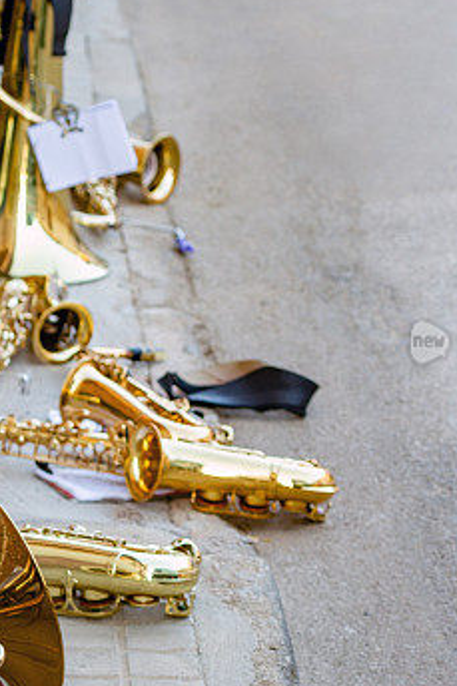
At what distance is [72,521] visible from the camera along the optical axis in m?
3.98

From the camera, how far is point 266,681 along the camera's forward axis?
138 inches

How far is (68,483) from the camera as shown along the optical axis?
4.13 meters

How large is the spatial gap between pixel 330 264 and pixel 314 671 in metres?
2.16

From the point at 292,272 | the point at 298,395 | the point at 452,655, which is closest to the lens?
the point at 452,655

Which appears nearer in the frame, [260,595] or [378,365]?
[260,595]

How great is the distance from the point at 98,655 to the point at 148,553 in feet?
0.68

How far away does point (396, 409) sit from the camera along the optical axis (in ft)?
15.9

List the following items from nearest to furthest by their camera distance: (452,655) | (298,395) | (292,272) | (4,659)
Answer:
(4,659), (452,655), (298,395), (292,272)

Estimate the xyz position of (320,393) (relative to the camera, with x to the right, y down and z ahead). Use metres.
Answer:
(0.22, 0.12, 4.88)

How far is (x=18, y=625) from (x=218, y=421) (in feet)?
5.32

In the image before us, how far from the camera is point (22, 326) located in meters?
4.64

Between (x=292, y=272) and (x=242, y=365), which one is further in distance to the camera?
(x=292, y=272)

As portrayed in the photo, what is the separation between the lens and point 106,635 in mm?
3564

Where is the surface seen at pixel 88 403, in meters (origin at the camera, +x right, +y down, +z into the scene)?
(-0.29, 0.13, 4.16)

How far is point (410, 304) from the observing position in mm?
5427

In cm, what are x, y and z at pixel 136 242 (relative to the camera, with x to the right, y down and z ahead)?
(-26, -28, 562)

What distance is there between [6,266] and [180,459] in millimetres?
987

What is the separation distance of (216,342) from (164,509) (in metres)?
1.05

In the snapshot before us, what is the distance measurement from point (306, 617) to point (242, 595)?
0.51ft

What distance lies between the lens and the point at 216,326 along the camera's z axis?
5203 millimetres

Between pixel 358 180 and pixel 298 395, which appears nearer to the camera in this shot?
pixel 298 395

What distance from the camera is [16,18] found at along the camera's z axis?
5.03 metres
